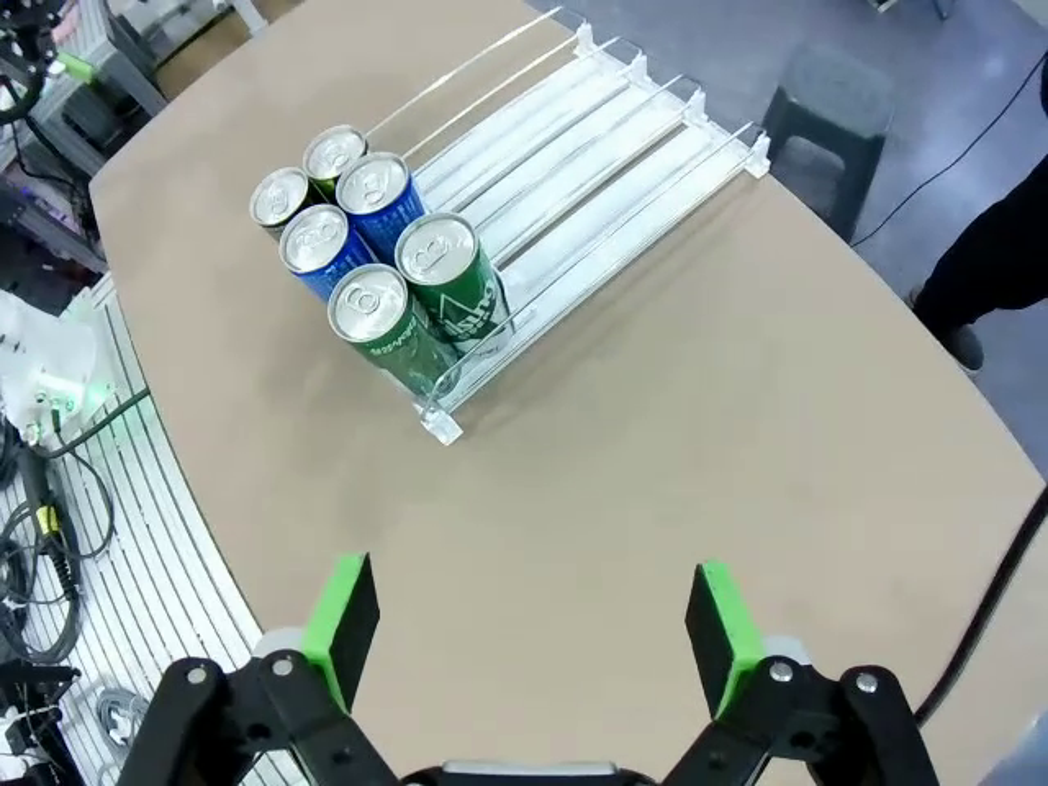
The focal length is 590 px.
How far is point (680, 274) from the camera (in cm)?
46.1
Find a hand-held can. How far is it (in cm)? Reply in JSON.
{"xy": [377, 315], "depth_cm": 33.8}
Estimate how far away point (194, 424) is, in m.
0.51
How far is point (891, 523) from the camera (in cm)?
38.2
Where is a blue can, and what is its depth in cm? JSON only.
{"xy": [321, 244], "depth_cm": 35.9}
